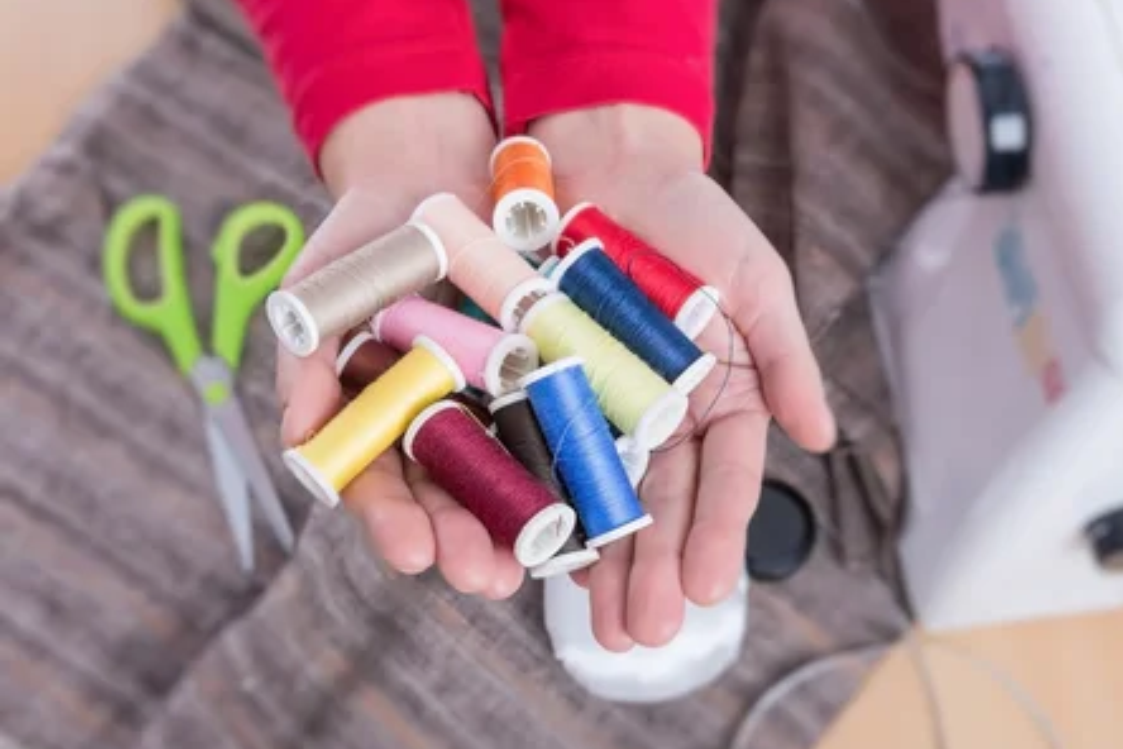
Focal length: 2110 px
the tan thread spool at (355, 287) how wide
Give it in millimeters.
Maybe 20 millimeters.

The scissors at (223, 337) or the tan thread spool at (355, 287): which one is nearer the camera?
Looks like the tan thread spool.

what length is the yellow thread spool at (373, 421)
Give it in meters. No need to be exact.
That's around 0.06 meters.

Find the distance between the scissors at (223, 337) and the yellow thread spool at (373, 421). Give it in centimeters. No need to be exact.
approx 23 centimeters

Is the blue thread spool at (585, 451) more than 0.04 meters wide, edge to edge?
No.

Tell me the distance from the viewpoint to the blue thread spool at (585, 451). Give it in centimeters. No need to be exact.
Roughly 63 centimeters from the viewpoint.

